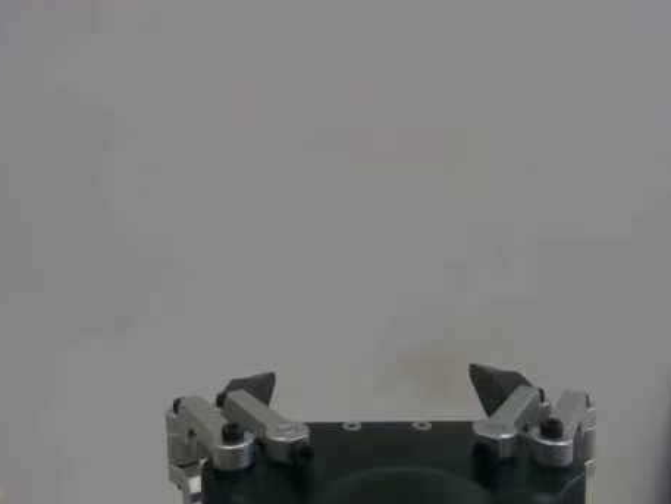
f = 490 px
how far apart the spot at pixel (x=68, y=279) and the spot at pixel (x=530, y=332)
Report lengths in cm. No need to be exact.

62cm

Depth to the spot at pixel (x=563, y=247), please. Report lengths in cm. No need to be exact.

63cm

Is the spot at pixel (x=289, y=49) nearer than 100cm to the camera or not?

Yes

Could you estimate how far the spot at pixel (x=314, y=191) is from the camera? Report lengths in cm. No need to be exact.

64cm

Could you tell me how far apart the spot at pixel (x=314, y=191) and the spot at pixel (x=43, y=494) really are? Report lengths in cm. No need to be exact.

51cm

What's the camera depth reading for the spot at pixel (x=68, y=279)? Report lengths in cm. No need to be exact.

65cm

Give an estimate of the distance between the spot at pixel (x=289, y=49) and the spot at pixel (x=563, y=247). Report lengths in cm. No need to be exact.

45cm

Tell me the distance from the viewpoint to the spot at pixel (x=530, y=332). Report lengths in cm. No need to be exact.

62cm

